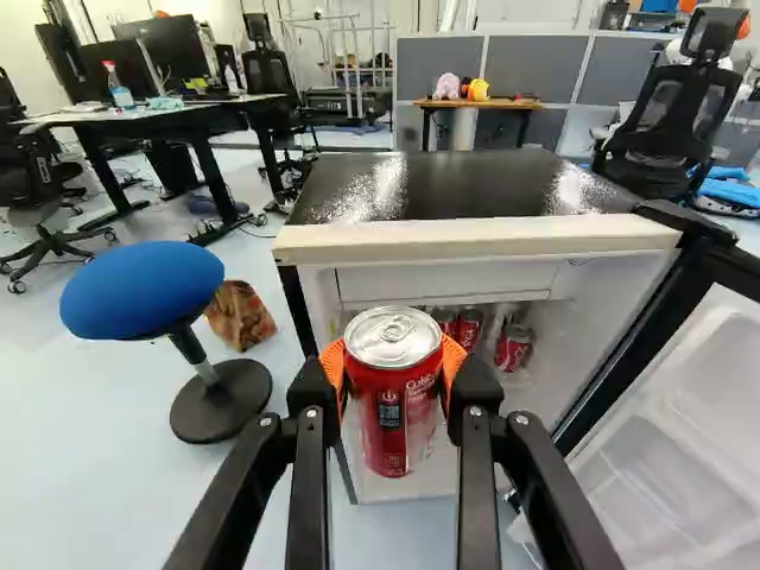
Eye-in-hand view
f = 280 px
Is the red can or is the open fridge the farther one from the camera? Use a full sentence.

Between the red can and the open fridge, the one lying at greater depth is the open fridge.

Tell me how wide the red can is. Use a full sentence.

A grasp on the red can requires a jaw opening of about 4.7 cm.

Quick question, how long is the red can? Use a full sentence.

The true length of the red can, not its pixel size, is 11.5 cm.

